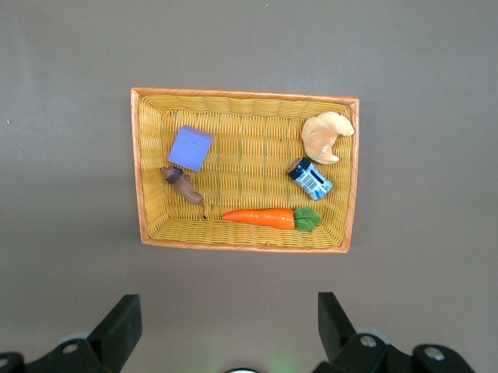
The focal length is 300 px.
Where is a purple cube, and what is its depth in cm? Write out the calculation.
Pixel: (192, 143)
Opposite edges: (183, 166), (197, 130)
Span in the image = √((197 - 183)² + (166 - 130)²) = 39 px
Real span ≈ 7.0 cm
Distance = focal length · real span / span in the image = 300 · 7.0 / 39 = 53.8 cm
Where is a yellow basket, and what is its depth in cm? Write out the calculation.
Pixel: (254, 127)
Opposite edges: (135, 166), (356, 175)
Span in the image = √((356 - 135)² + (175 - 166)²) = 221 px
Real span ≈ 39.3 cm
Distance = focal length · real span / span in the image = 300 · 39.3 / 221 = 53.3 cm
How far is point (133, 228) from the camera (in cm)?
61.9
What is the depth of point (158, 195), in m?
0.579
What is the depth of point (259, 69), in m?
0.560
